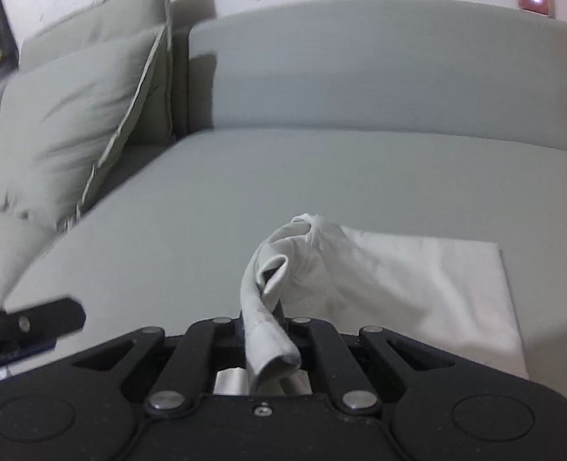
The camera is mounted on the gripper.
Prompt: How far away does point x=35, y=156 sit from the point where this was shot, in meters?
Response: 0.514 meters

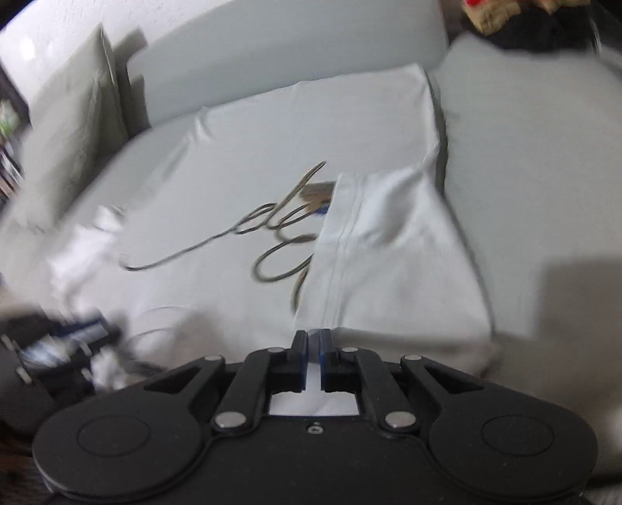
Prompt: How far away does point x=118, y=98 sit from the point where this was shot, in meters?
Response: 0.597 meters

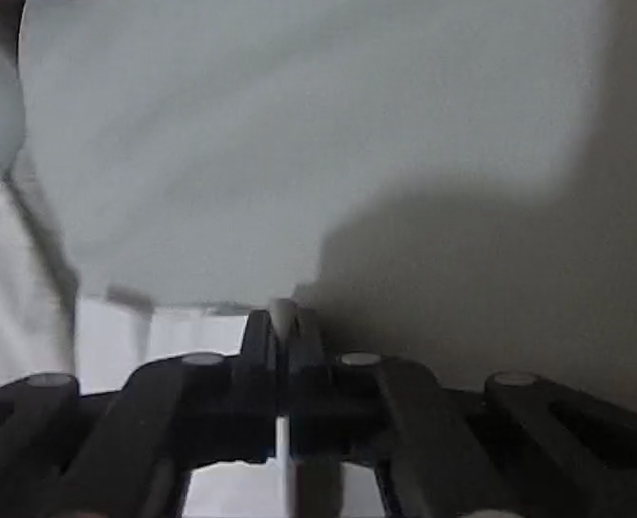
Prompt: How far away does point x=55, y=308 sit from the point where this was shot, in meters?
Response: 0.340 meters

